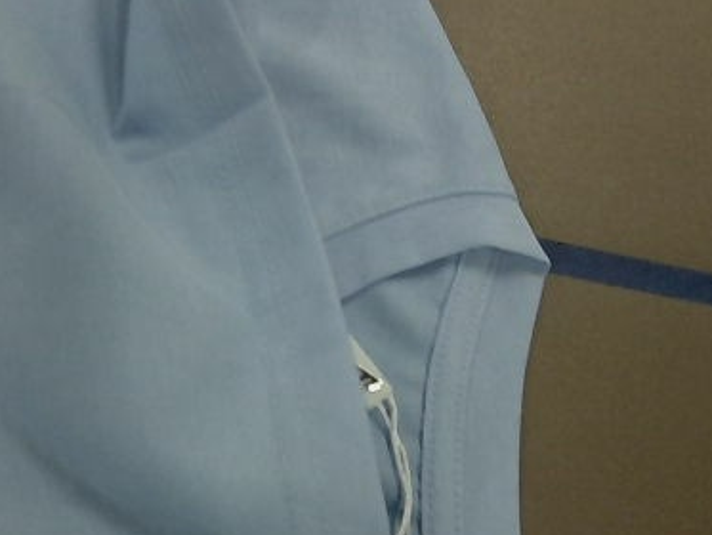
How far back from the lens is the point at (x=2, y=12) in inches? 9.3
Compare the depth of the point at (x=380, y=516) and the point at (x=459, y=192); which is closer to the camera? point at (x=380, y=516)
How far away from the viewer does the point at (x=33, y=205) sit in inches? 8.5
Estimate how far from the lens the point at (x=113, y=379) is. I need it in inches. 7.7
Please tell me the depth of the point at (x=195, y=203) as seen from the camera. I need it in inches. 8.7
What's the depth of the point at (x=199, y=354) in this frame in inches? 8.0
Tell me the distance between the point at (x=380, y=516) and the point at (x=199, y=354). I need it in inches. 2.2
